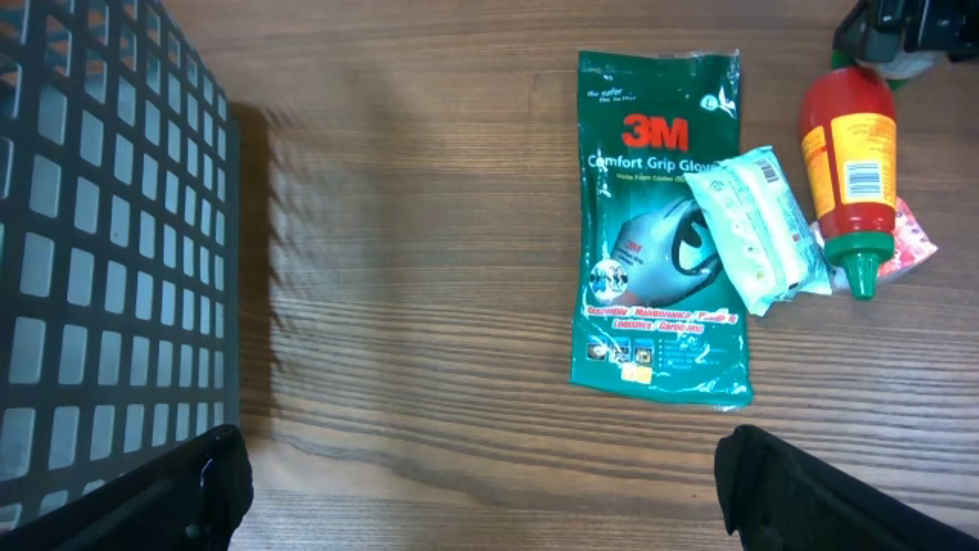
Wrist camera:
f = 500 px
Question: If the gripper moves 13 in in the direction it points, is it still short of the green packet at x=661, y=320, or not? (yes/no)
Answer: No

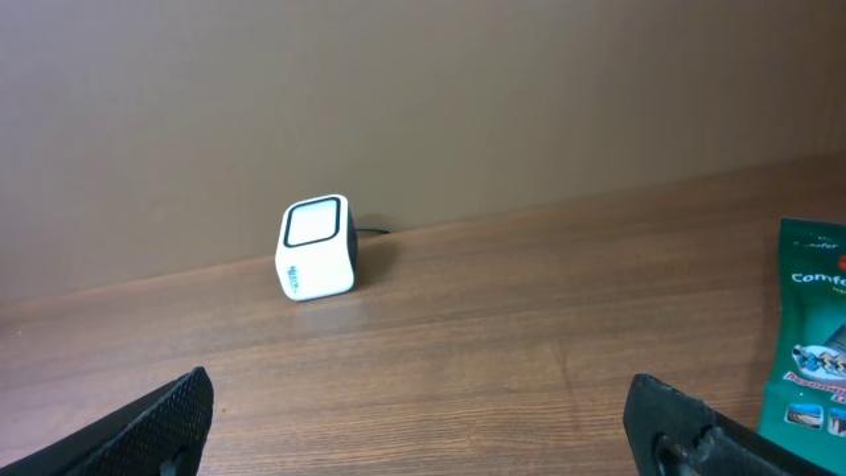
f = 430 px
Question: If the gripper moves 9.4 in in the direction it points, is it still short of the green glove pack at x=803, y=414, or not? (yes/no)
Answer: No

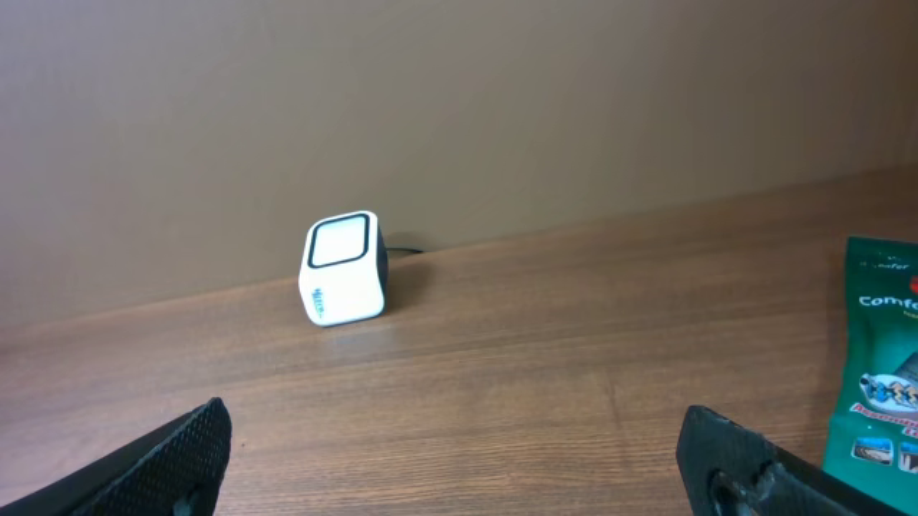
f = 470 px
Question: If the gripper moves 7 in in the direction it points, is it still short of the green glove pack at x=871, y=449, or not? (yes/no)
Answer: No

